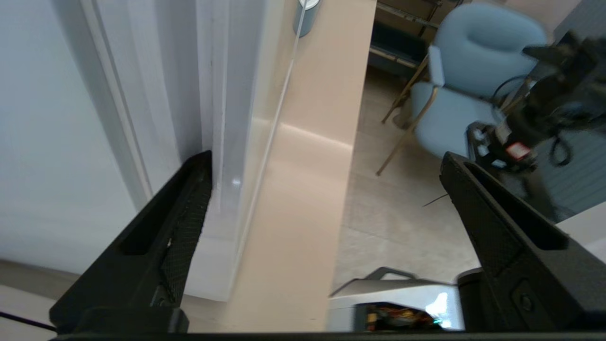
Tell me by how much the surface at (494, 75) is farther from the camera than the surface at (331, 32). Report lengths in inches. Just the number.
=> 31
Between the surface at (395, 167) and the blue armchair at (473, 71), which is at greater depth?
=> surface at (395, 167)
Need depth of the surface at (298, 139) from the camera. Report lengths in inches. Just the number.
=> 17
